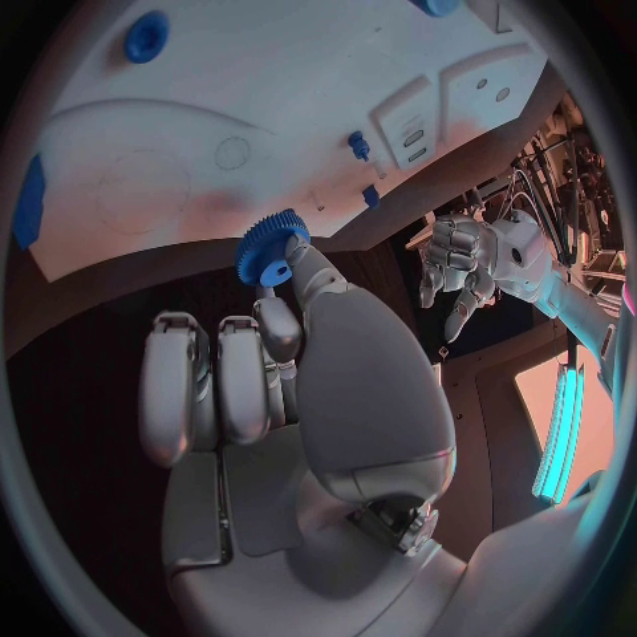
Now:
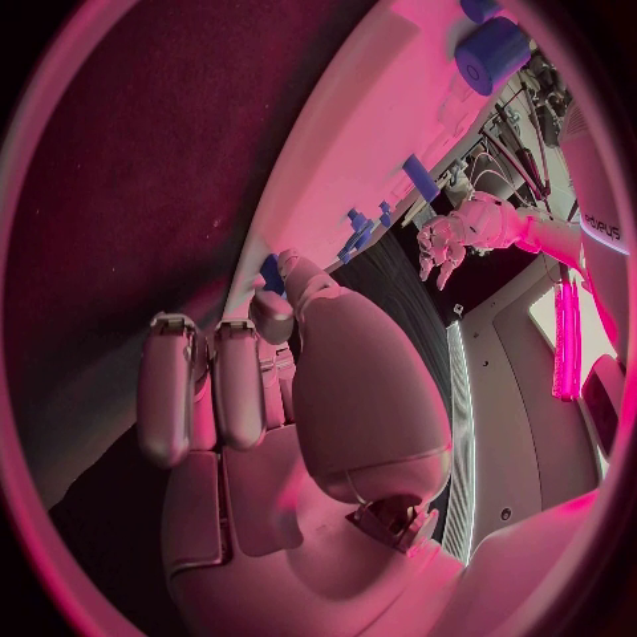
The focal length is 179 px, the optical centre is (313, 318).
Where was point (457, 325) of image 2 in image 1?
[438, 368]
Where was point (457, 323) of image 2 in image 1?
[439, 365]
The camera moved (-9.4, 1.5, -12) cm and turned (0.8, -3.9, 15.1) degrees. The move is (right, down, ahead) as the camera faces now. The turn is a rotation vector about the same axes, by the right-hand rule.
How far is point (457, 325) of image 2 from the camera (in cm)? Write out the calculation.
Same point in image 1: (438, 368)
Lens distortion: too large to triangulate
Depth by eye ≈ 256.1 cm
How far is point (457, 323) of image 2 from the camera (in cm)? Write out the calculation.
Same point in image 1: (439, 365)
Lens distortion: too large to triangulate
Depth by eye ≈ 261.1 cm
